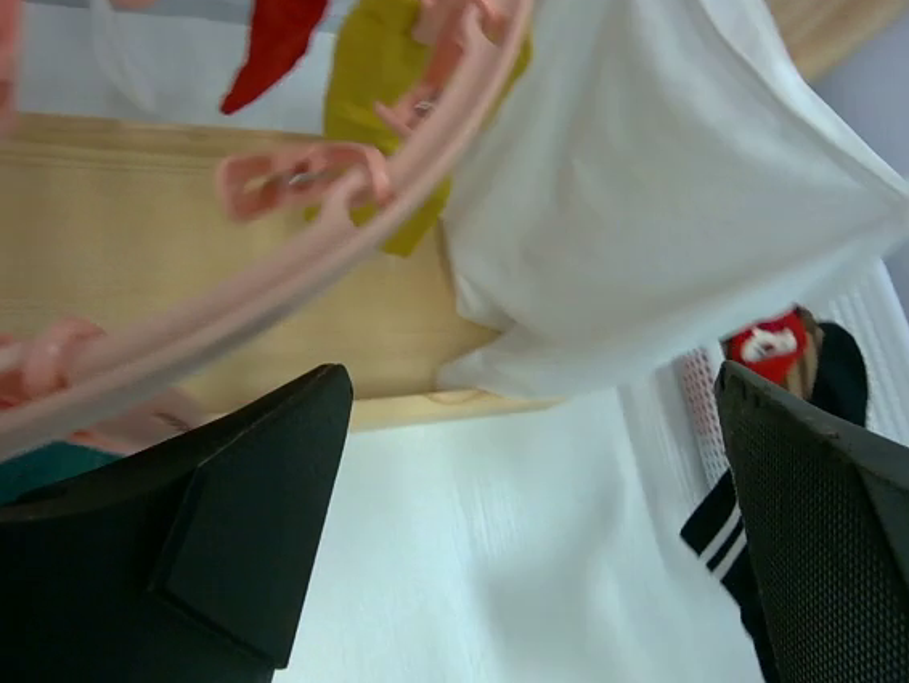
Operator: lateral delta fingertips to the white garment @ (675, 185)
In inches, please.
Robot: 3.0 in right
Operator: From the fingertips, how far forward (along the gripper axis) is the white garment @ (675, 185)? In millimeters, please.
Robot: 173 mm
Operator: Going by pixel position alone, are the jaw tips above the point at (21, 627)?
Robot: yes
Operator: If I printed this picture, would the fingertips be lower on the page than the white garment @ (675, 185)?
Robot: yes
